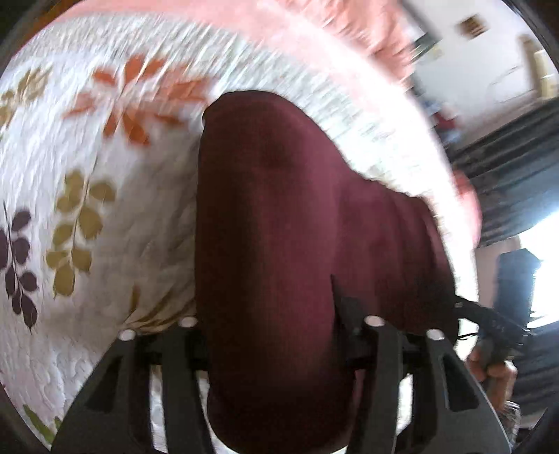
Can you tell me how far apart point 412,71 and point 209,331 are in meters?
1.45

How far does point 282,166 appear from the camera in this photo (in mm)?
118

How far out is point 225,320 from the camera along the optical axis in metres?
0.08

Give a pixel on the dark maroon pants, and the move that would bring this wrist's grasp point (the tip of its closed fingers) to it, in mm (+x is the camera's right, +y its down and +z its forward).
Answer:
(279, 217), offset (0, -41, -29)

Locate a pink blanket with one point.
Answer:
(314, 42)

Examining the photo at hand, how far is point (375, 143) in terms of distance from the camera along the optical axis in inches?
13.65

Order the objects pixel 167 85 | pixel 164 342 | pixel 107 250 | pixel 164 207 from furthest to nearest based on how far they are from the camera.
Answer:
pixel 167 85 > pixel 164 207 > pixel 107 250 > pixel 164 342

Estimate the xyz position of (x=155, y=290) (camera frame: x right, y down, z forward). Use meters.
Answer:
(-0.083, 0.040, 0.120)

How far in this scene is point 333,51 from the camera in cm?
48.7

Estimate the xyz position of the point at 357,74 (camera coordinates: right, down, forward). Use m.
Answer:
(0.235, -0.477, 0.502)

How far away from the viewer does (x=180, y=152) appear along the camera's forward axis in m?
0.15

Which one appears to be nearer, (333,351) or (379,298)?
(333,351)

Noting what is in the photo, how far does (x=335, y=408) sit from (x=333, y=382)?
1.5 cm

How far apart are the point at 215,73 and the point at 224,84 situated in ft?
0.08

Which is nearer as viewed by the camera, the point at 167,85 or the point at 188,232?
the point at 188,232

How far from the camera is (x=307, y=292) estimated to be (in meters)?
0.09

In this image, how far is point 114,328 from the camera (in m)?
0.10

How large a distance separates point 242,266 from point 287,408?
0.07m

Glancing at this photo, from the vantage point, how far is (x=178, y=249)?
13.4cm
